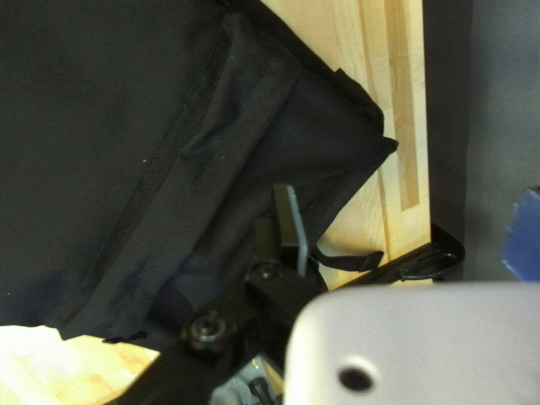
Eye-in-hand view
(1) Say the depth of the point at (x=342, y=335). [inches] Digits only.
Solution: 3.2
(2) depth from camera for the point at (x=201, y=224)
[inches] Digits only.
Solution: 11.4
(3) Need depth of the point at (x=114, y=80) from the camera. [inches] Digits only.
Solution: 9.5
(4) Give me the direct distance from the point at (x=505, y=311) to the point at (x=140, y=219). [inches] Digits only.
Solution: 9.5
